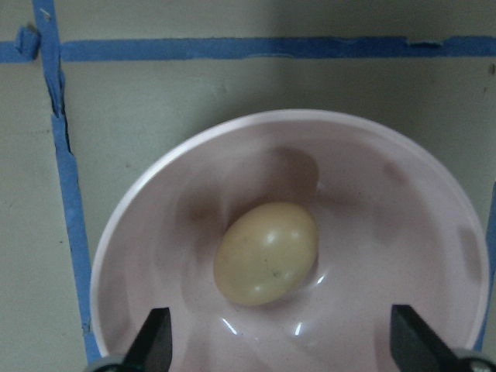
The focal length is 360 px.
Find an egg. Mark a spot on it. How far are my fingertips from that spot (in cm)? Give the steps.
Where the fingertips would meet: at (277, 316), depth ≈ 16.0 cm
Egg: at (266, 251), depth ≈ 16.5 cm
Forward = object depth - fingertip depth = 16.5 - 16.0 = 0.5 cm
Right of the fingertips ≈ -0.5 cm
Down from the fingertips ≈ -2.8 cm
Straight-line distance = sqrt(forward^2 + right^2 + down^2) = sqrt(0.5^2 + (-0.5)^2 + (-2.8)^2) = 2.9 cm
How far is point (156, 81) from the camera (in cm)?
18.0
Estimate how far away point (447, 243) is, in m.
0.141
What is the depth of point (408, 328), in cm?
12.8
